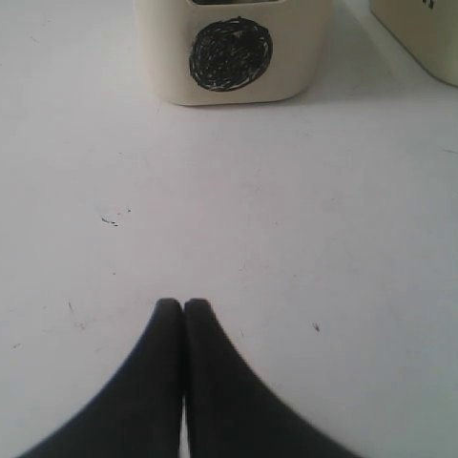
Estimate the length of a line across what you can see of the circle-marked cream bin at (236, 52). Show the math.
Real size ~ 15.2 cm
Edge pixels: (143, 52), (320, 52)
Size in the image = 320 - 143 = 177 px
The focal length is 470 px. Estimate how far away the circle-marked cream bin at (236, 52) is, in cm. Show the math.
Depth = focal length * real size / size in the image = 470 * 15.2 / 177 = 40.4 cm
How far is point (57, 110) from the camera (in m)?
0.434
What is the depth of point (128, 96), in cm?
44.8
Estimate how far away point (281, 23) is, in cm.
36.7
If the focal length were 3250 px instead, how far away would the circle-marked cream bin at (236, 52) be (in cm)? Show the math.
Depth = focal length * real size / size in the image = 3250 * 15.2 / 177 = 279.1 cm
